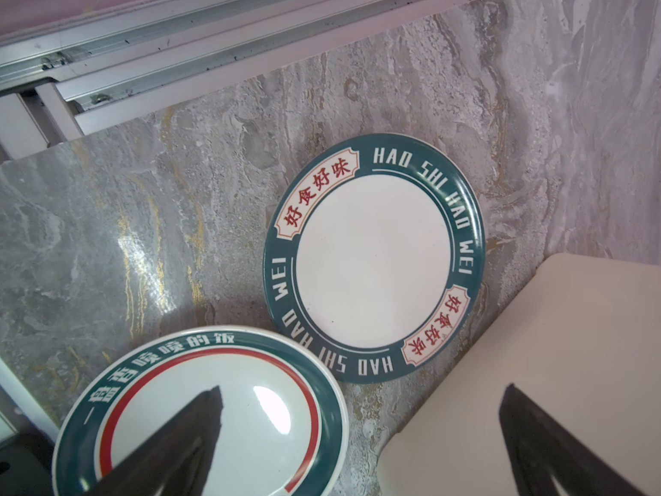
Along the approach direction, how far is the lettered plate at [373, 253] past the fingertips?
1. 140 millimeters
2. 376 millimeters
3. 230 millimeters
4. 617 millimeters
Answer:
1
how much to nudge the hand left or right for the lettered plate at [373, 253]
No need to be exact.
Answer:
Right 13 millimeters
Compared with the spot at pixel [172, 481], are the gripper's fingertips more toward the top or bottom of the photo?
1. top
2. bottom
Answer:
1
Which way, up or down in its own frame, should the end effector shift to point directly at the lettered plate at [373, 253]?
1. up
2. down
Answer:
2
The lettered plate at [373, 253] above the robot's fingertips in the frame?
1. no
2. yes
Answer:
2
